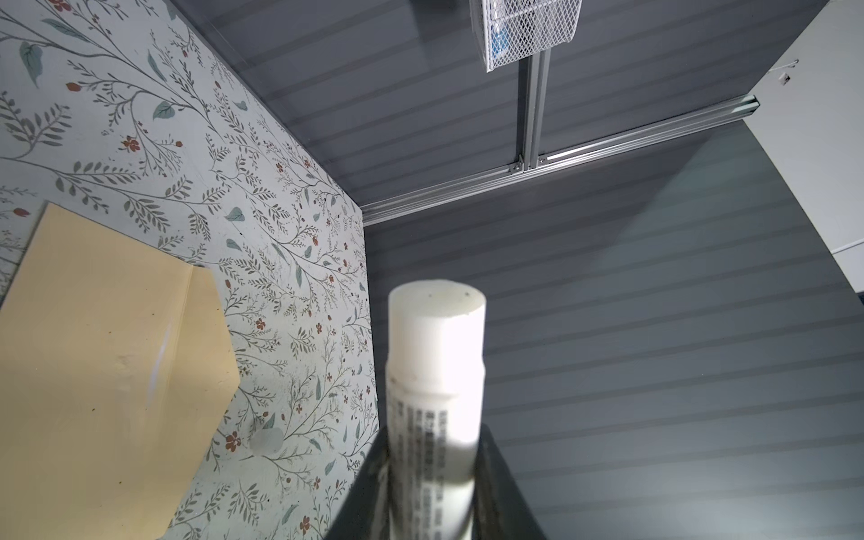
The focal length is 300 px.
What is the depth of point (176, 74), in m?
0.345
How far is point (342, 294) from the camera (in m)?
0.614
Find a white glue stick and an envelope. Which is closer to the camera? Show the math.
White glue stick: at (436, 372), depth ~ 6.5 cm
Envelope: at (121, 377), depth ~ 24.0 cm
Comparison: 6.5 < 24.0
Closer: white glue stick
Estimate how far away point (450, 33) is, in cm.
46.4
